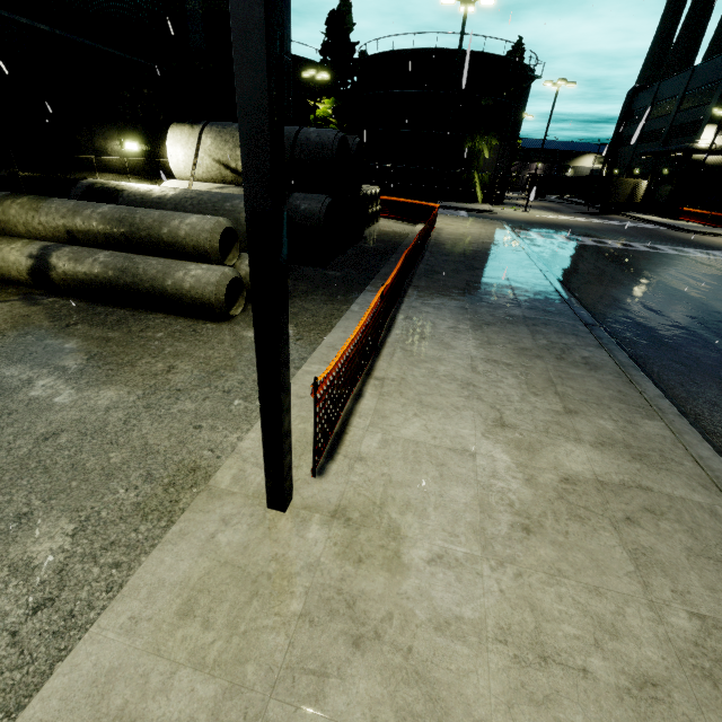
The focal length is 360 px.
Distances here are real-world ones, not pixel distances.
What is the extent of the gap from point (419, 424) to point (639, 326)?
7.74 meters

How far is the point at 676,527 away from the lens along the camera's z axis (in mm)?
3332

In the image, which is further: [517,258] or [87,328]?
[517,258]

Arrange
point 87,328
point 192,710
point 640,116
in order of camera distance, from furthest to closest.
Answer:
point 640,116 > point 87,328 > point 192,710

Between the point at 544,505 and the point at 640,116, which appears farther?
the point at 640,116

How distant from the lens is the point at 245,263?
25.1ft

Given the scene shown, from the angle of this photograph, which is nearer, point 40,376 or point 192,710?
point 192,710

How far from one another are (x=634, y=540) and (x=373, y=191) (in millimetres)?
18624

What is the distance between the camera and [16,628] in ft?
7.87

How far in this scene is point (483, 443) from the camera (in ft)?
13.7

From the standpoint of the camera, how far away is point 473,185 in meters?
36.9

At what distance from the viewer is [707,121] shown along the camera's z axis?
36.1 metres

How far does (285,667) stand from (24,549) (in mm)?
2334

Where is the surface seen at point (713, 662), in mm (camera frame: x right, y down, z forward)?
(2337, 2000, 2393)

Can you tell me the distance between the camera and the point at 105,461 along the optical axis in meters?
3.71

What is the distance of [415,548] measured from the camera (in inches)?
116

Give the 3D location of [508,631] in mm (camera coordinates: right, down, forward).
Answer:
(1007, 1848, 2469)

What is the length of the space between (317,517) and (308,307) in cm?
555

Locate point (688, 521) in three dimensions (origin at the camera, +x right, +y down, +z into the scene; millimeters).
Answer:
(3087, 1514, 3400)

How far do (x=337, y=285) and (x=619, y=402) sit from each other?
668 centimetres

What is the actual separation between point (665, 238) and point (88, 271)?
32.7m

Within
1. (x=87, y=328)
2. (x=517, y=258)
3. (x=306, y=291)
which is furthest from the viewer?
(x=517, y=258)

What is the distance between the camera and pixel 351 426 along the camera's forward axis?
4262 mm
